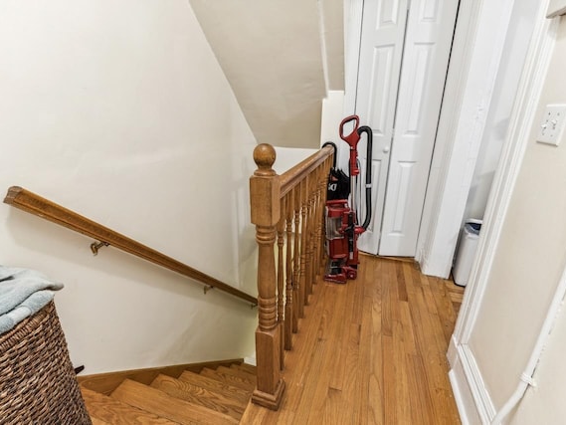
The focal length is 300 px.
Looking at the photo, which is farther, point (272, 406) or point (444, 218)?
point (444, 218)

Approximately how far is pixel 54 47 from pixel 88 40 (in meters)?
0.16

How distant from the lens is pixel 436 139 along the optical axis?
216cm

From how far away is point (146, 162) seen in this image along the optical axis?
1590mm

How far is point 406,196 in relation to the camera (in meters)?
2.37

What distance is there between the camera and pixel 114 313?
4.86 feet

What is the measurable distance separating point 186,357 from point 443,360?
1660 millimetres

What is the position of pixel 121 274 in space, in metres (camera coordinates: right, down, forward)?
(-0.82, 0.31, 1.51)

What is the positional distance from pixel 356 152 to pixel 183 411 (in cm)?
182

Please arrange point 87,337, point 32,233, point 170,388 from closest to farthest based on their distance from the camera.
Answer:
point 32,233, point 87,337, point 170,388

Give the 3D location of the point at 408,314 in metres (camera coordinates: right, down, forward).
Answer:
(0.79, 0.64, 1.86)

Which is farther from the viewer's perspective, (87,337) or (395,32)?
(395,32)

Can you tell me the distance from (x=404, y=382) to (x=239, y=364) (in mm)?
1912

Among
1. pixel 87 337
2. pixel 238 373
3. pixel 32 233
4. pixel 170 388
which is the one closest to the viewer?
pixel 32 233

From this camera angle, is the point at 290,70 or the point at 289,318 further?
the point at 290,70

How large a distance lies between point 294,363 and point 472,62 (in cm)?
199

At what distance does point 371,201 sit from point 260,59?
1370mm

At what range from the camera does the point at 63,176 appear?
1.17 metres

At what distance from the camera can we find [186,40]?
72.4 inches

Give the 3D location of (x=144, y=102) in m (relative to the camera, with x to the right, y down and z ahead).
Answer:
(-0.71, -0.57, 1.53)

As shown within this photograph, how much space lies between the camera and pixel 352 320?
5.83ft

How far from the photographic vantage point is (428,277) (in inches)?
89.0

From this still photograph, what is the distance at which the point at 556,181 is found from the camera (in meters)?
0.85
